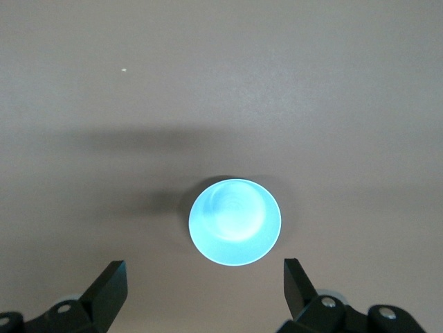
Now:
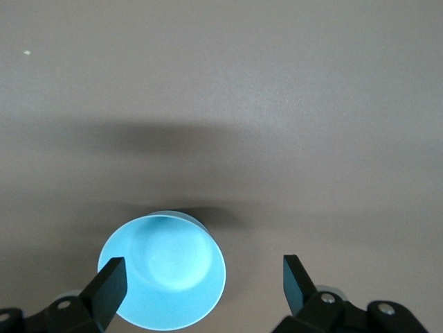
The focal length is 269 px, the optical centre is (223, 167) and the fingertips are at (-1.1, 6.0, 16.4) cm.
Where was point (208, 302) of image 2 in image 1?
[267, 244]
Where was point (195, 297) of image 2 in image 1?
[255, 244]
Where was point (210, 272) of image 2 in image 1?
[264, 225]
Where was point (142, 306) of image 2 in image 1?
[218, 251]
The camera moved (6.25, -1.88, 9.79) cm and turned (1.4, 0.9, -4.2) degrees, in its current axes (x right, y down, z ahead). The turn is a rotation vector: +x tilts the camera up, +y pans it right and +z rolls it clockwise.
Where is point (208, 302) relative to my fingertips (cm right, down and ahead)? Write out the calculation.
Match in image 1: (267, 244)
Lens distortion: small
Without the rotation = (267, 244) rotated by (-1.4, -0.9, 4.2) degrees = (257, 254)
Shift in x = 257 - 208 = 49 px
Pixels from centre = 257 - 223 = 34 px
Depth = (focal length · move right - pixels from centre · move ahead) / shift = (269 · 6.25 - 34 · 9.79) / 49 = (1681.25 - 332.86) / 49 = 1348.39 / 49 = 27.5 cm
Right of the camera = (x - centre x) · depth / focal length = (208 - 223) · 27.5 / 269 = -1.5 cm
Down from the camera = (y - centre y) · depth / focal length = (302 - 167) · 27.5 / 269 = 13.8 cm
Offset = (right, down, depth) - fingertips = (-1.5, 13.8, 27.5) - (-1.1, 6.0, 16.4) = (-0.4, 7.8, 11.1) cm
Is that point where the fingertips would close? no
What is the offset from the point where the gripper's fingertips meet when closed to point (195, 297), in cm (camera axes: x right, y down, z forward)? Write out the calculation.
Match in image 1: (255, 244)
Lens distortion: small
Without the rotation = (255, 244) rotated by (-1.4, -0.9, 4.2) degrees = (245, 253)
Shift in x = 245 - 195 = 50 px
Pixels from centre = 245 - 223 = 22 px
Depth = (focal length · move right - pixels from centre · move ahead) / shift = (269 · 6.25 - 22 · 9.79) / 50 = (1681.25 - 215.38) / 50 = 1465.87 / 50 = 29.3 cm
Right of the camera ≈ -3.0 cm
Down from the camera ≈ 14.3 cm
Offset = (right, down, depth) - fingertips = (-3.0, 14.3, 29.3) - (-1.1, 6.0, 16.4) = (-1.9, 8.3, 12.9) cm
Is that point where the fingertips would close? no
